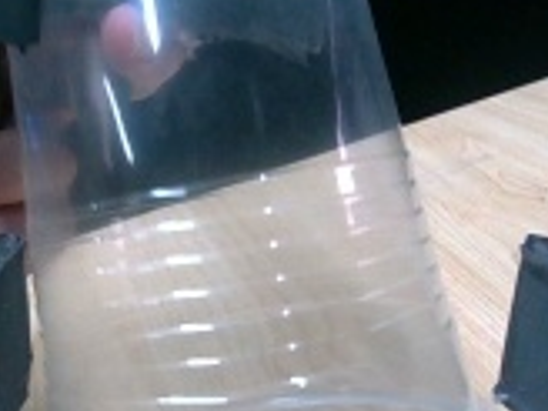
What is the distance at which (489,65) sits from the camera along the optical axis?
3.995ft

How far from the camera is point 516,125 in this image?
0.504 m

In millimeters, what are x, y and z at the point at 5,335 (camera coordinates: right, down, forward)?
(-33, 16, 86)

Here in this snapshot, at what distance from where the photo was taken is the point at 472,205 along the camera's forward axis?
420 millimetres

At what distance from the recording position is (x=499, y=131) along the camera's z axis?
498mm

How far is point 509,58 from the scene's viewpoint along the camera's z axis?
1231 millimetres

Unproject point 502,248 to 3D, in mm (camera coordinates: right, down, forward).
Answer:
(113, 22, 377)

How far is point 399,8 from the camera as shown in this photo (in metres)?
1.099

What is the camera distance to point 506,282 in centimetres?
35.1

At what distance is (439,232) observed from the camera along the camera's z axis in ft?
1.310

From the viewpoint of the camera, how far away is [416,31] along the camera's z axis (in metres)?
1.129
